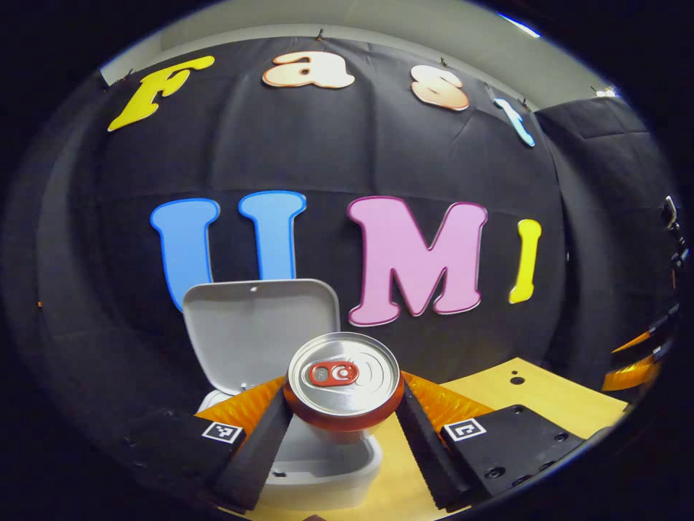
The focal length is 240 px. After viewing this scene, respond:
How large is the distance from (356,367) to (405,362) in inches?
21.03

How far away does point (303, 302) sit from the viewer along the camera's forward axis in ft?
0.903

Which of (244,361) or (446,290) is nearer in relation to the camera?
(244,361)

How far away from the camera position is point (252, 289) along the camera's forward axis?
0.252 metres

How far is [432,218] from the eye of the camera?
1.637 feet

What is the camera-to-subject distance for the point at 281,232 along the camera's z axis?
0.441m

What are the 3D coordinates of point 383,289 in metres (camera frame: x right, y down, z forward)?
(0.080, 0.071, 0.498)

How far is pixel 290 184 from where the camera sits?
0.436m

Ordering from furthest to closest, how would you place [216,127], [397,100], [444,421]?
1. [397,100]
2. [216,127]
3. [444,421]

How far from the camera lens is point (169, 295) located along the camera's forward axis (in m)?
0.399

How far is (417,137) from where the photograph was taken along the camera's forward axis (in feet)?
1.558

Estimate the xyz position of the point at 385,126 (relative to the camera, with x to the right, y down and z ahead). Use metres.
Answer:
(0.092, -0.363, 0.459)

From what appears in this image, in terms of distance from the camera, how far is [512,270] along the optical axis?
555mm

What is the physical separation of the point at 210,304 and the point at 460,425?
27.3cm

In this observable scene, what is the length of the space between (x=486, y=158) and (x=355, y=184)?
0.412 meters

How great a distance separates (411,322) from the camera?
52.9 cm

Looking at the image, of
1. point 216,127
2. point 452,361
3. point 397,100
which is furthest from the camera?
point 452,361

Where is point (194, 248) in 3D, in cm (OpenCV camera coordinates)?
(-31.0, -3.1, 39.9)

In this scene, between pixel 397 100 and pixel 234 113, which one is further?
pixel 397 100

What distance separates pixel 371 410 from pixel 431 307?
48.7 centimetres

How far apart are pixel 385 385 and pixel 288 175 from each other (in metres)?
0.450

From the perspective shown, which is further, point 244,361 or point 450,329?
point 450,329

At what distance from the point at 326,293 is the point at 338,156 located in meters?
0.341
